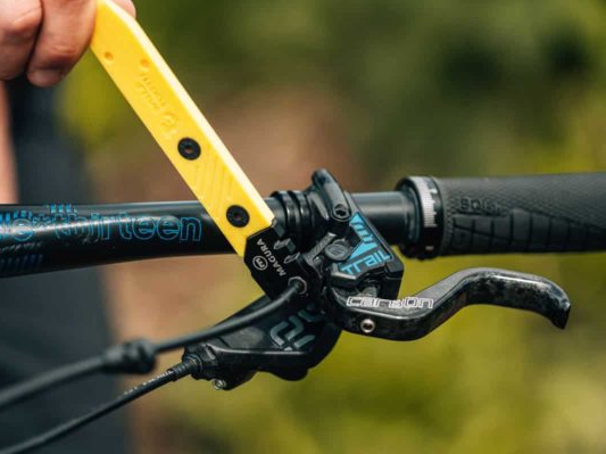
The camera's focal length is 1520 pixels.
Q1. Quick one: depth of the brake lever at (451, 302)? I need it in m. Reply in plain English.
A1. About 0.612m.

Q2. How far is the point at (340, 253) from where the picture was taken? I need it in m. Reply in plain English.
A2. Maybe 0.610m.

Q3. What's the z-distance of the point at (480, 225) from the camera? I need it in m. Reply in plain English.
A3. Looks like 0.684m.

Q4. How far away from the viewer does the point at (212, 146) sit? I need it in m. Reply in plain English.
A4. Close to 0.612m.

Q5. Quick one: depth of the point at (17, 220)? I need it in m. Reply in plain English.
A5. 0.622m or so.

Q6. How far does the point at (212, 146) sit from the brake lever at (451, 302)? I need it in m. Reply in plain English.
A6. 0.115m

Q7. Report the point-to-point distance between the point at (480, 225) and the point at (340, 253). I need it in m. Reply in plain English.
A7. About 0.100m.

